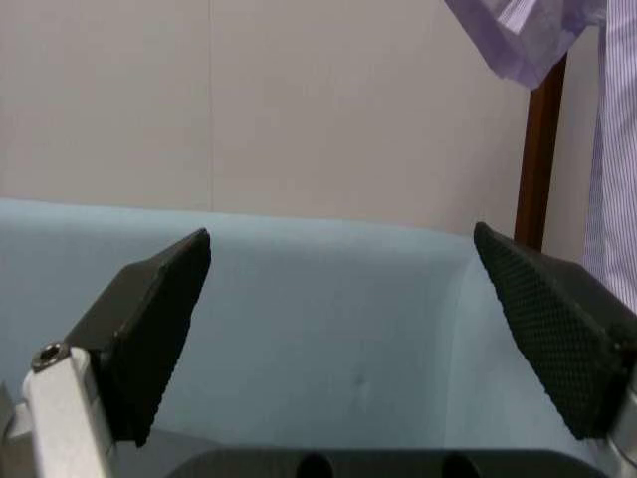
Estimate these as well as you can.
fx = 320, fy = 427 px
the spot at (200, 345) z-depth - 729 mm
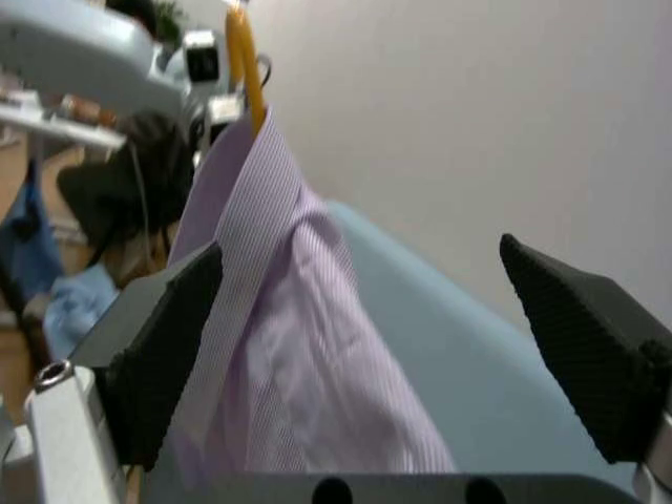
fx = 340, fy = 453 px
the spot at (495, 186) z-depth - 865 mm
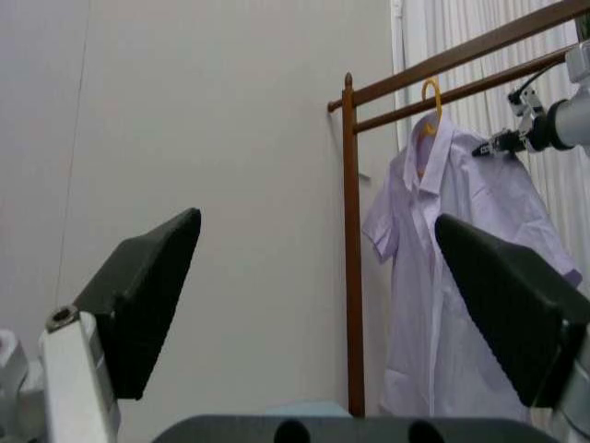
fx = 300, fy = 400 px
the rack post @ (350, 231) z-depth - 987 mm
